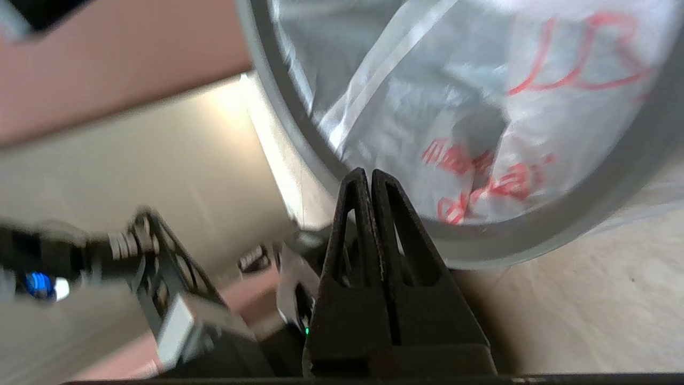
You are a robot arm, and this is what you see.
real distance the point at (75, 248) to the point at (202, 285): 20 cm
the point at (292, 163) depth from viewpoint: 111 cm
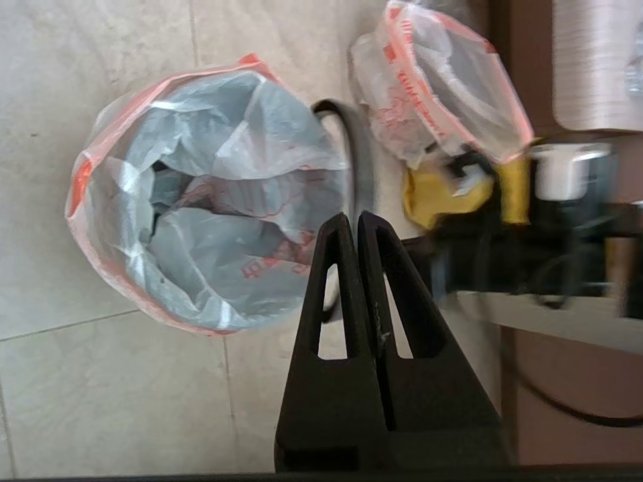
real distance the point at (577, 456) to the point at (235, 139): 120 cm
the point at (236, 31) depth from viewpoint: 72 cm
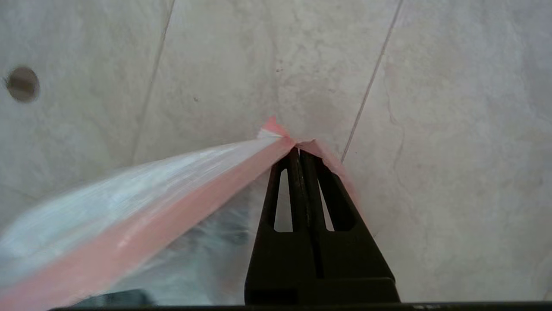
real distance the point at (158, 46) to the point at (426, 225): 46 cm
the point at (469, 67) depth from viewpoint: 35 cm
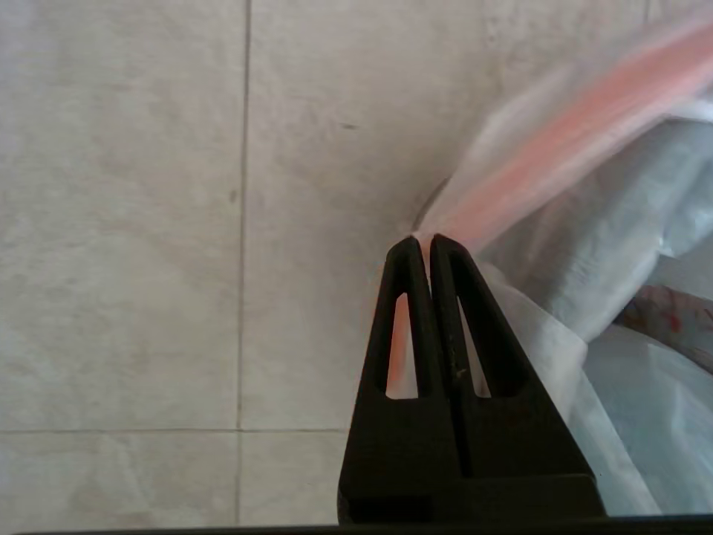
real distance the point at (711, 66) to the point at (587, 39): 32 cm
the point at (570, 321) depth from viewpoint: 12 cm
